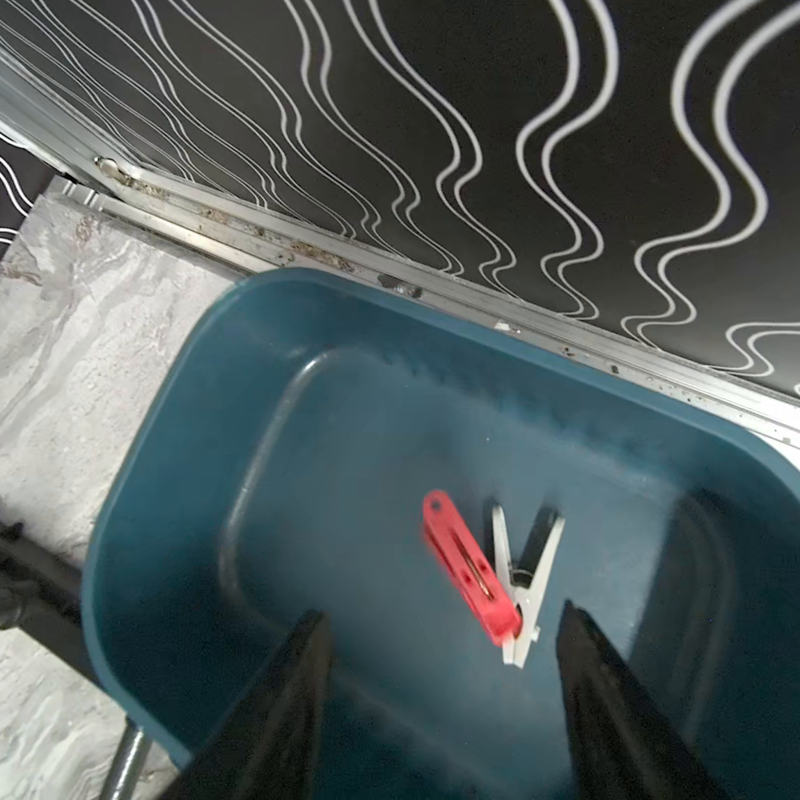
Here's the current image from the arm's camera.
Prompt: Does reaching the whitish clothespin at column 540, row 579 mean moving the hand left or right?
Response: I'd say right.

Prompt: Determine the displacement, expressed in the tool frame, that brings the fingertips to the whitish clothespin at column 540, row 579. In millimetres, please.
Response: The gripper should go 37 millimetres to the right, 72 millimetres down and 77 millimetres forward.

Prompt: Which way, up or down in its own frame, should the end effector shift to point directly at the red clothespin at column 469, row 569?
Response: To aim directly at the red clothespin at column 469, row 569, the end effector must shift, in its own frame, down.

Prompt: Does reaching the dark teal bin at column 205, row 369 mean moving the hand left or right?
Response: I'd say left.

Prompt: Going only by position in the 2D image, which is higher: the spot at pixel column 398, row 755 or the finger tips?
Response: In the 2D image, the finger tips appear higher than the spot at pixel column 398, row 755.

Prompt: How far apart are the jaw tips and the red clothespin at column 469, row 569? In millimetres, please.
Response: About 103 millimetres straight-line.

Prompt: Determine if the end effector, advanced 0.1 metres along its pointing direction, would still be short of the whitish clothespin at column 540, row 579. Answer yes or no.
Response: No.

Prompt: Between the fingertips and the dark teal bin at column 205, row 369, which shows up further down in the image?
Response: In the image, the fingertips appear further down.

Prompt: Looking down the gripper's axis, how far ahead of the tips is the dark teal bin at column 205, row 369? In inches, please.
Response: Approximately 4.8 inches.

